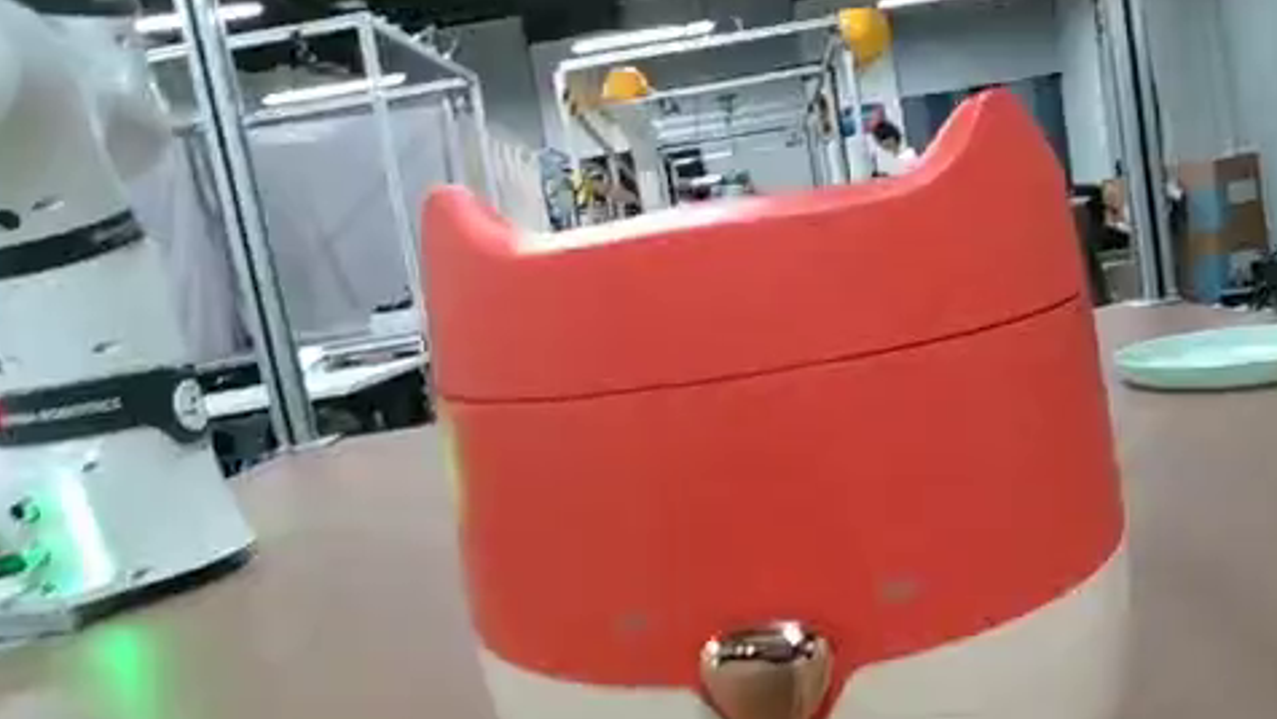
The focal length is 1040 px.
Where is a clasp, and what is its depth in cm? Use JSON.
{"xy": [765, 682], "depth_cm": 20.2}
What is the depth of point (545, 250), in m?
0.206
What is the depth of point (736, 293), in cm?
19.7
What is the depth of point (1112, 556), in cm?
24.5
